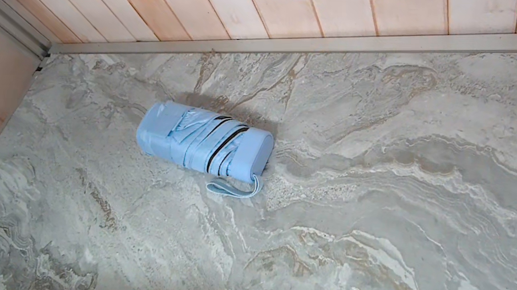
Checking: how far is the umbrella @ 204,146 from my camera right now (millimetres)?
around 405 mm
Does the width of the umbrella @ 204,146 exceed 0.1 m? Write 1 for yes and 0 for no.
0
